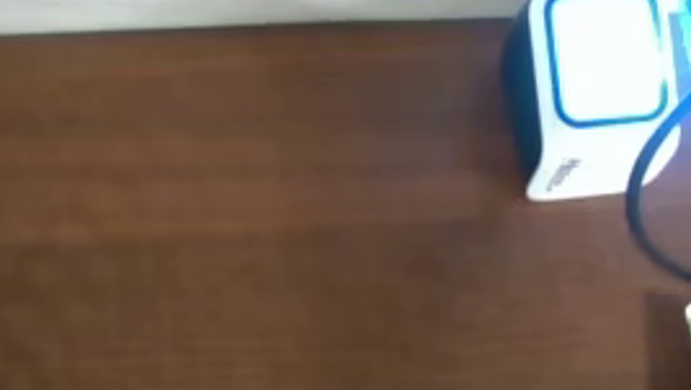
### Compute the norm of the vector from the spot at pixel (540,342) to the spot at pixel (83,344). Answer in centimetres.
28.5 cm

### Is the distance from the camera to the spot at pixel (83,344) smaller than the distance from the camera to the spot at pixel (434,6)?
yes

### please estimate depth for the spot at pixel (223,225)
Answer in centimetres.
53.9 cm

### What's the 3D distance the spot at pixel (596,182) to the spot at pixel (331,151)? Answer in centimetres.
17.4 cm

